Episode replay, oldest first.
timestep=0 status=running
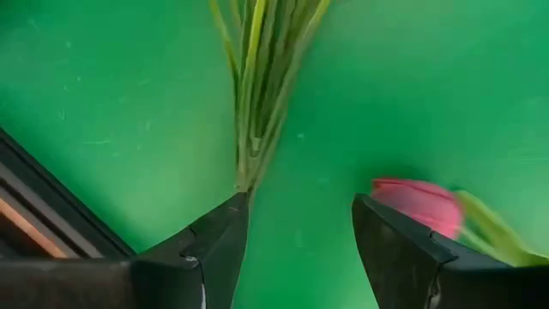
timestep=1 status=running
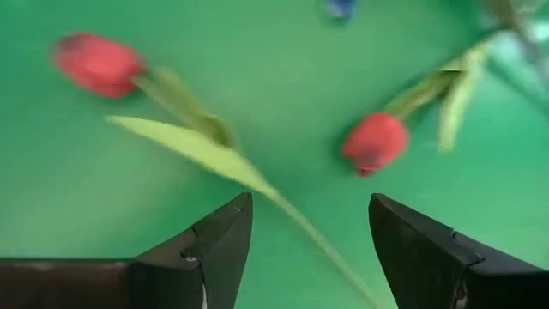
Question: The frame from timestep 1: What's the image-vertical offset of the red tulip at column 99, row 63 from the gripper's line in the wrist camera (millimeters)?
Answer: Move 52 mm up.

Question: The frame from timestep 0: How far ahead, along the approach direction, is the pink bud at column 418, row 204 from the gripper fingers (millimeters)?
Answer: Estimated 18 mm.

